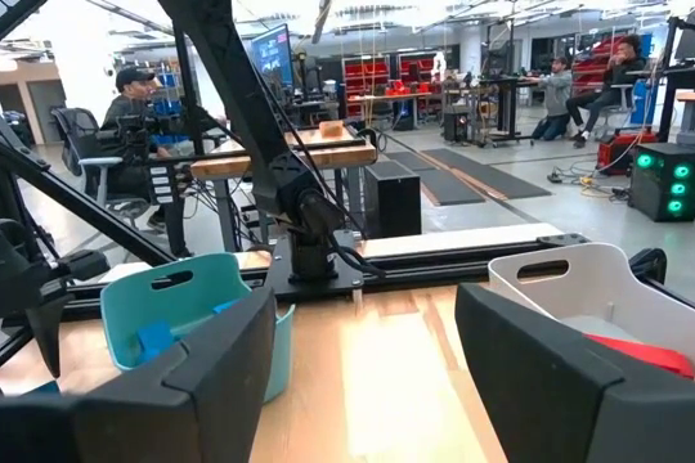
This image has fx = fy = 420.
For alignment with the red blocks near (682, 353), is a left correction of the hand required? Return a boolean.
False
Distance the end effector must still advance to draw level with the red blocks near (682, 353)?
0.180 metres.
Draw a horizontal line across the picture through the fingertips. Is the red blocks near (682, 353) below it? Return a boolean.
True.
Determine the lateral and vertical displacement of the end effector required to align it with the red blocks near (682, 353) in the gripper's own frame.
0.270 metres right, 0.155 metres down.
